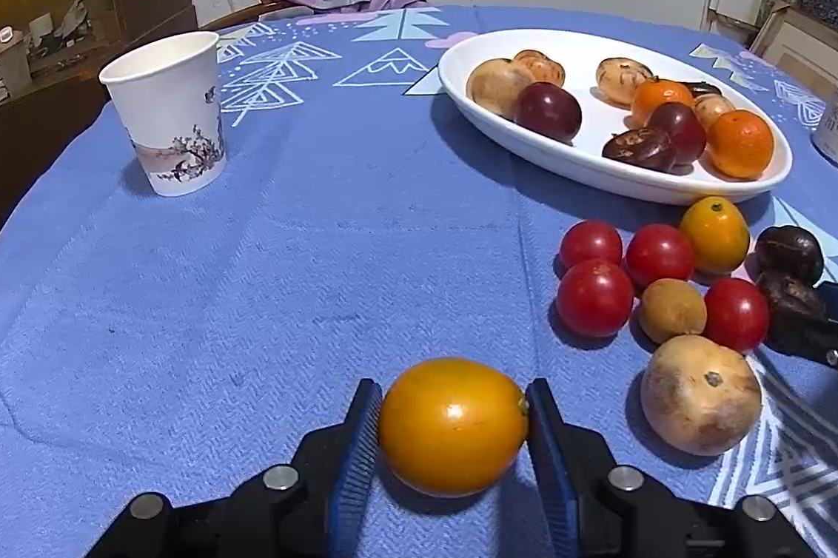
(1) To avoid crossing, the arm entering from the image's right edge should take which object, the paper cup or the yellow fruit at (451, 415)?
Solution: the yellow fruit
(2) Between the claim that the paper cup is further left than the yellow fruit at (451, 415) and the claim that the yellow fruit at (451, 415) is further left than the paper cup, which is correct, the first claim or the second claim?
Solution: the first claim
(3) If the gripper ignored the item closer to the image's top edge, which of the paper cup or the pale brown fruit at (699, 392) would it pick?
Solution: the pale brown fruit
(4) First claim: the paper cup is not nearer the camera than the yellow fruit at (451, 415). Second claim: the yellow fruit at (451, 415) is not nearer the camera than the paper cup. Which is mistaken, the second claim or the first claim?
Solution: the second claim
